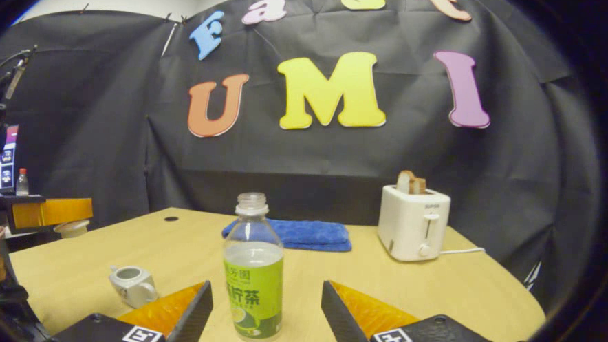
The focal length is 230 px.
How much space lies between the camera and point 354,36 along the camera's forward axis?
645 millimetres

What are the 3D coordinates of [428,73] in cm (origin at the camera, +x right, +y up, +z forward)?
(40.1, 34.9, 54.2)

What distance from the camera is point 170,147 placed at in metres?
0.884

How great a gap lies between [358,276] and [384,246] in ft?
0.541

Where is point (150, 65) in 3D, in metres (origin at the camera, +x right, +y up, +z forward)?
(-0.869, 0.748, 0.928)

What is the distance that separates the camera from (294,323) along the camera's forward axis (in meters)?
0.220

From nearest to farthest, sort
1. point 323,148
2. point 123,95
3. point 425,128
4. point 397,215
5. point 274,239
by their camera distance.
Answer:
1. point 274,239
2. point 397,215
3. point 425,128
4. point 323,148
5. point 123,95

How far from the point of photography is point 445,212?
0.365 metres

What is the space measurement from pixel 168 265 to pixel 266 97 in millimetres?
678

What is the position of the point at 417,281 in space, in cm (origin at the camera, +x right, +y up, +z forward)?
(21.5, -21.4, 31.1)

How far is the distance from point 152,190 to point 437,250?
3.945ft

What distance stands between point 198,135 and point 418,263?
92.4cm

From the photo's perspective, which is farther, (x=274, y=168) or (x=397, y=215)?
(x=274, y=168)

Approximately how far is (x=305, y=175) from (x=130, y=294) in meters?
0.573

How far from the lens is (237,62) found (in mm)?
818

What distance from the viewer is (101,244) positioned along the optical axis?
384mm

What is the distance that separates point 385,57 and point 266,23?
1.843ft

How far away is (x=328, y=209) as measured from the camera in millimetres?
666

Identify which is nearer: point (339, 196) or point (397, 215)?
point (397, 215)

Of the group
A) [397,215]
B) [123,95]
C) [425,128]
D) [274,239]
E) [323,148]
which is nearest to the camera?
[274,239]

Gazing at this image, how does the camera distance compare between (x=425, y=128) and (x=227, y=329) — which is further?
(x=425, y=128)

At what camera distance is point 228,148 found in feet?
2.592

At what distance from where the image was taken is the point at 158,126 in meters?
0.911
